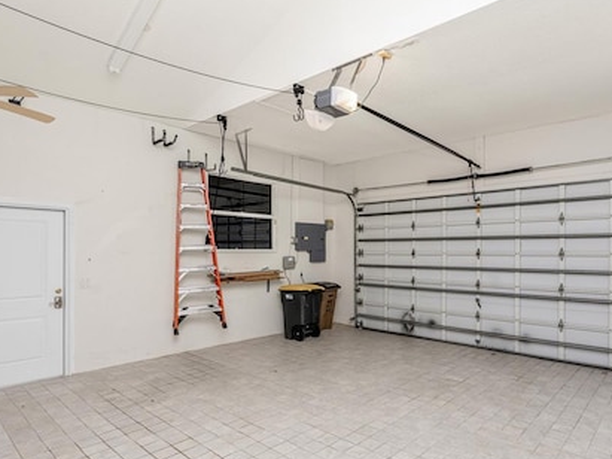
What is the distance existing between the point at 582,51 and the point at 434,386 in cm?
360

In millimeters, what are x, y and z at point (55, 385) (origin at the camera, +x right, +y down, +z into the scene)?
(-2728, 1754, 4657)

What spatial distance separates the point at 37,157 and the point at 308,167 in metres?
4.27

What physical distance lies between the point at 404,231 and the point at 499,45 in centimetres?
407

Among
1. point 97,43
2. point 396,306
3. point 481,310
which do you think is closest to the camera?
point 97,43

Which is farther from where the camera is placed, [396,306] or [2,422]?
[396,306]

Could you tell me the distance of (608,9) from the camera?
8.49 feet

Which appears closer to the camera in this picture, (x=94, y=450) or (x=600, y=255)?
(x=94, y=450)

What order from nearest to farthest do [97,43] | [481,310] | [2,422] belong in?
1. [2,422]
2. [97,43]
3. [481,310]

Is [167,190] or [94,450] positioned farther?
[167,190]

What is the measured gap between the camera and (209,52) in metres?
4.54

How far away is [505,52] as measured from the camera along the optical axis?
327cm

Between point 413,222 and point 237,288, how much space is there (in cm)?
326

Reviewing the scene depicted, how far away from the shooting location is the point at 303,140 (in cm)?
640

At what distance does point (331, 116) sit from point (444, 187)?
3.56 m

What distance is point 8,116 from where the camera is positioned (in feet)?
15.7

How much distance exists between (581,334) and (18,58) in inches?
286

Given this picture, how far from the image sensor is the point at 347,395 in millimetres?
3907

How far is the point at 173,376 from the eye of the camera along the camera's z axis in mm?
4805

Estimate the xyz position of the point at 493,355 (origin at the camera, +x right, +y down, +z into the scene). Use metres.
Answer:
(2.78, 1.86, 5.22)

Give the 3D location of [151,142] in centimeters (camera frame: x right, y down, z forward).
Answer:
(-208, -119, 578)

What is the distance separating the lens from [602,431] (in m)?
2.79

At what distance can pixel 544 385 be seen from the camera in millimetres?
3908
